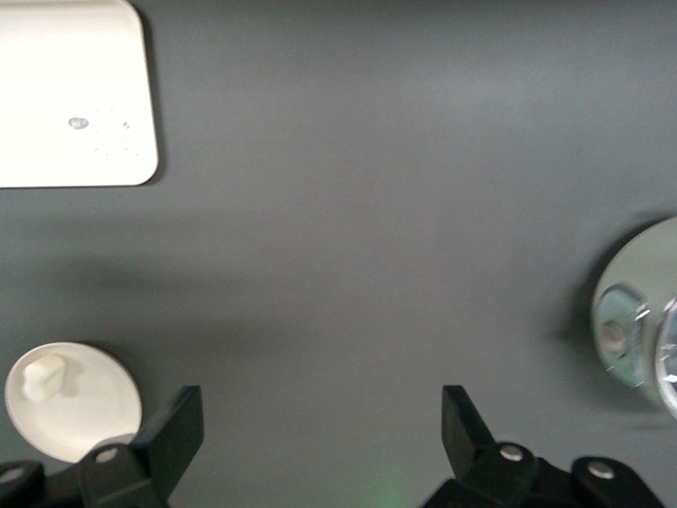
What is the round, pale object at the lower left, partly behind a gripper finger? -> A small plate
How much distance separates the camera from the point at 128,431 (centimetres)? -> 61.7 cm.
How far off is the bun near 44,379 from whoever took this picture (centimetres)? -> 56.3 cm.
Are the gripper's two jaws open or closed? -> Open
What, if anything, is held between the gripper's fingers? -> The gripper isn't holding anything between its fingers.
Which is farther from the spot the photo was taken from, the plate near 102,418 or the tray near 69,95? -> The plate.
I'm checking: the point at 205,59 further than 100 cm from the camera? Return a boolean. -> False
